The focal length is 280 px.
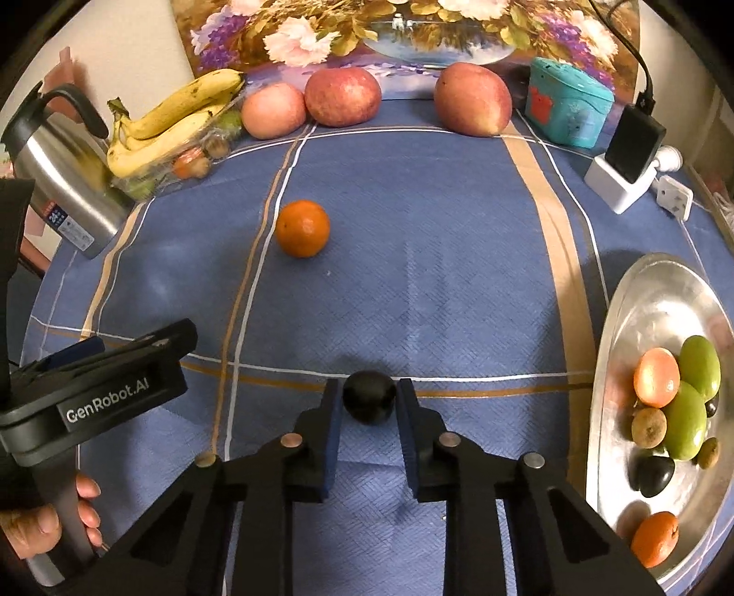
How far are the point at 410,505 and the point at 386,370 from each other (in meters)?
0.071

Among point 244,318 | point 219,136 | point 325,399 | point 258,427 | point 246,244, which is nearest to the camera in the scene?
point 325,399

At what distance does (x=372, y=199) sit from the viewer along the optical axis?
0.187 meters

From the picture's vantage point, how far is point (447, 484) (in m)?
0.066

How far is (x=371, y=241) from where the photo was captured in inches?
6.81

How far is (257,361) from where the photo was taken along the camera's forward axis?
15.4 centimetres

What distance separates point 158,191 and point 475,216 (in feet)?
1.160

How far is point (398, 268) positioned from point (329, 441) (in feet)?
0.360

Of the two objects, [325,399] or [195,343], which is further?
[195,343]

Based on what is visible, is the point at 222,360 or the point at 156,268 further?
the point at 156,268

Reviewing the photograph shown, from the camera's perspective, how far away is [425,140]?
210mm

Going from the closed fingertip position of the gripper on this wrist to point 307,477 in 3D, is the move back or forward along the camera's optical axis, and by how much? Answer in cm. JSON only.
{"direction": "back", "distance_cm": 6.1}

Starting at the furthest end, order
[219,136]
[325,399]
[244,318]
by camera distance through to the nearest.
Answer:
[219,136], [244,318], [325,399]

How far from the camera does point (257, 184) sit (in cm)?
21.8

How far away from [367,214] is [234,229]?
0.107 metres

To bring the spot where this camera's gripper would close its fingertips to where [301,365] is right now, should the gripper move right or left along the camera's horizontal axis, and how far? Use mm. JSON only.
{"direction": "left", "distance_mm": 36}

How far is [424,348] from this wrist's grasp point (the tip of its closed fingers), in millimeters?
37

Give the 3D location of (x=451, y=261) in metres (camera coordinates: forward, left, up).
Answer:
(0.159, -0.050, 0.032)

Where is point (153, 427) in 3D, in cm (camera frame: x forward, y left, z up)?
(14.4, 15.0, -7.9)

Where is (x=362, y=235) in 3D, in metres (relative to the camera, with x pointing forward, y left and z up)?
(0.176, 0.002, 0.051)

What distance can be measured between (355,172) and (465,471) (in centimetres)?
21.1

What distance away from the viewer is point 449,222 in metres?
0.170

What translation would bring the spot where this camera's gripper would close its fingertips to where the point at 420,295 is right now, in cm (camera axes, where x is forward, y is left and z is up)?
(2.5, -2.9, 4.8)

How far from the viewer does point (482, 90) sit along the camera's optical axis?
0.542 ft

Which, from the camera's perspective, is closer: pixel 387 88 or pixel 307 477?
pixel 307 477

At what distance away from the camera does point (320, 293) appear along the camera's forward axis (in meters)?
0.165
